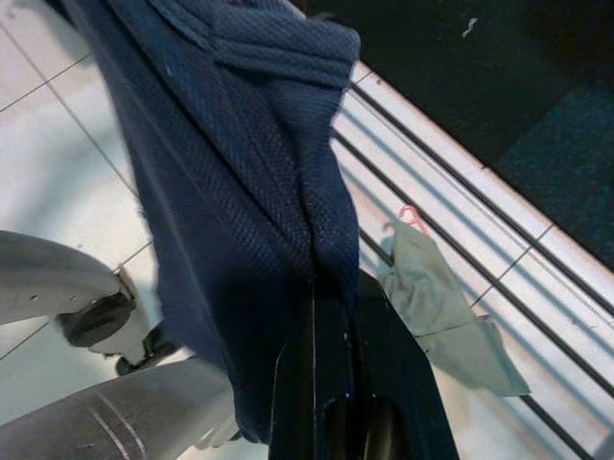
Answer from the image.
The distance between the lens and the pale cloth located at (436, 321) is 64.4 centimeters.
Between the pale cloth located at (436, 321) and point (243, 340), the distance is 59.4 centimeters.
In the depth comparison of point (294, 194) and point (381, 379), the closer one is point (381, 379).
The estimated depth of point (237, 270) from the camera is 9.8 centimeters.
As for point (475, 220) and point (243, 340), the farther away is point (475, 220).
